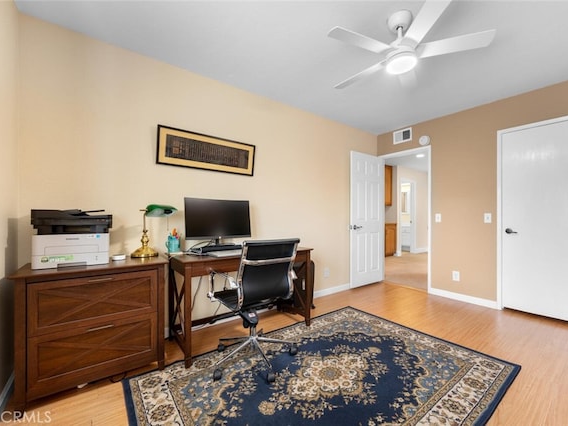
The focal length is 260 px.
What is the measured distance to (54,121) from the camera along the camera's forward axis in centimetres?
197

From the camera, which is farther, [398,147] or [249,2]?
[398,147]

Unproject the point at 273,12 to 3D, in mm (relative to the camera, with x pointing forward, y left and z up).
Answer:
(1712, 64, 1333)

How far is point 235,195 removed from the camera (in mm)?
2790

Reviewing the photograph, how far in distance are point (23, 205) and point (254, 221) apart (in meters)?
1.80

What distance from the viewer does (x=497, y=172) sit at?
288cm

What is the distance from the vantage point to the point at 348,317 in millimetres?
2714

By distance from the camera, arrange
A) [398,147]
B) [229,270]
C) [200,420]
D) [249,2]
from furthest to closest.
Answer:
[398,147]
[229,270]
[249,2]
[200,420]

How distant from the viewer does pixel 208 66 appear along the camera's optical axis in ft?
7.89

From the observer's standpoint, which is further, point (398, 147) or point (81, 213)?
point (398, 147)

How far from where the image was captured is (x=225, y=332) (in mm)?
2477

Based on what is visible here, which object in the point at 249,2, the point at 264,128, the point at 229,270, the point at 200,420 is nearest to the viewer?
the point at 200,420

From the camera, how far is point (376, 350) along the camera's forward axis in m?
2.03

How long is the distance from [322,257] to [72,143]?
9.30 ft

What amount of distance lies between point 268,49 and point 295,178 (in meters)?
1.49

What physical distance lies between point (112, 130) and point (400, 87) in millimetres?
2749

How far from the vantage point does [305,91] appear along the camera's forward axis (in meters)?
2.82

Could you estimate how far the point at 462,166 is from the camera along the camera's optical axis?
3.19 meters

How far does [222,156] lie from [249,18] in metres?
1.24

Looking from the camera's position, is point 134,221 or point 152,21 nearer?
point 152,21

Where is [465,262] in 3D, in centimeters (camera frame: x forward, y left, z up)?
(317, -235, -64)

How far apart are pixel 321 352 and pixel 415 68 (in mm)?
2614

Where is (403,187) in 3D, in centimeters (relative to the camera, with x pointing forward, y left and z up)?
(765, -368, 78)
